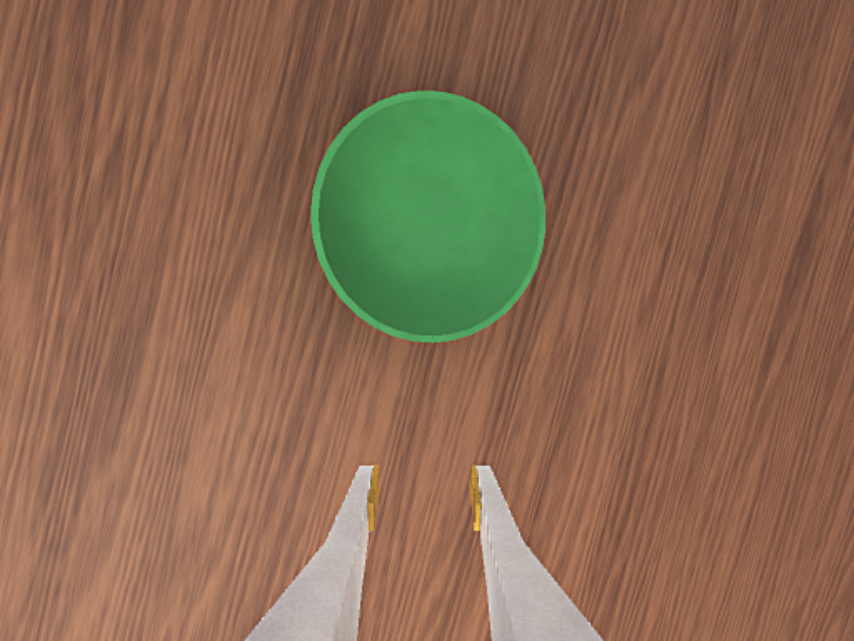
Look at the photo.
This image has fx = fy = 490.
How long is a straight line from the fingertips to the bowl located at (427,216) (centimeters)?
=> 12.1 centimeters.
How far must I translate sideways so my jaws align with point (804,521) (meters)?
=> 0.273 meters to the right.
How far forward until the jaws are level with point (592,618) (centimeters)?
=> 6.8 centimeters.
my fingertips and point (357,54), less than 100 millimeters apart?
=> No.
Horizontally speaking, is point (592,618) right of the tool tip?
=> Yes.
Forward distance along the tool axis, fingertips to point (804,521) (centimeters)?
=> 12.7 centimeters.
